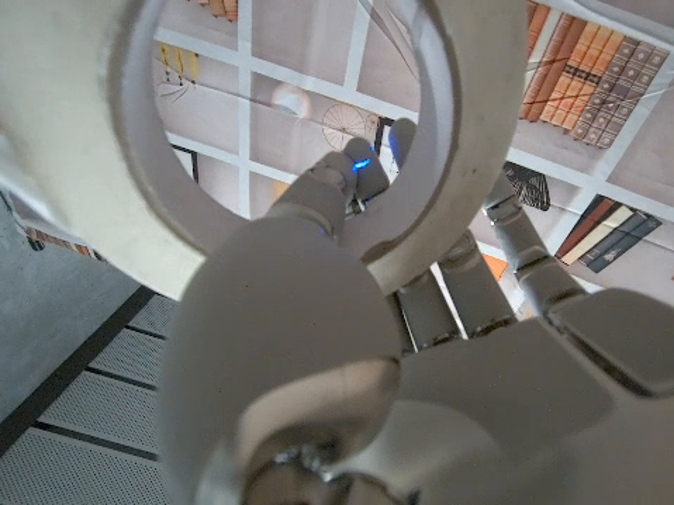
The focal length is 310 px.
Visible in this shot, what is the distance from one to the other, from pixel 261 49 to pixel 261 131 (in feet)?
0.320

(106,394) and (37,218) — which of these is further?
(106,394)

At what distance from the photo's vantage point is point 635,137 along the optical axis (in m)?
0.335

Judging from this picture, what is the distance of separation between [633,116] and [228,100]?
0.531m

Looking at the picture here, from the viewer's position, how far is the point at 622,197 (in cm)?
36.3

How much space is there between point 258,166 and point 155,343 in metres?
1.122

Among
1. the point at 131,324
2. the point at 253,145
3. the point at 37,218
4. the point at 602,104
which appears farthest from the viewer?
the point at 131,324

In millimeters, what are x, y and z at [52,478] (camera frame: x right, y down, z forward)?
(-863, 647, 1079)

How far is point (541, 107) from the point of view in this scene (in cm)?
35.6

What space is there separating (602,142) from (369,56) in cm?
30.8

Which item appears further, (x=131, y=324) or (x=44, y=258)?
(x=131, y=324)

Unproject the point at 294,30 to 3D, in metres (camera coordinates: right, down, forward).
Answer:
(-0.049, -0.255, 0.415)

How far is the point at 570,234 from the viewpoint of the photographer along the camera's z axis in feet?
1.321

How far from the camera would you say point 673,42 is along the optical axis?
11.56 inches

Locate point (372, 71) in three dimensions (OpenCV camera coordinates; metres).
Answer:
(0.048, -0.212, 0.405)

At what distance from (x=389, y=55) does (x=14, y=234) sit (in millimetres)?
1076

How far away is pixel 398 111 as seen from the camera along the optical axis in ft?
1.362

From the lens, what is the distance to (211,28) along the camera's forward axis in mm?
450

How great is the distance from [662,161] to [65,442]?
1649 mm

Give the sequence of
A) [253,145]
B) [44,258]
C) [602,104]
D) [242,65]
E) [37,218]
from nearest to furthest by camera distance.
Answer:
1. [602,104]
2. [242,65]
3. [253,145]
4. [37,218]
5. [44,258]

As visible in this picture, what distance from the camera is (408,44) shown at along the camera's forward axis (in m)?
0.377

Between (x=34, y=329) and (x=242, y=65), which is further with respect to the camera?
(x=34, y=329)

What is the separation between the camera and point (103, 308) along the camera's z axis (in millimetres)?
1310
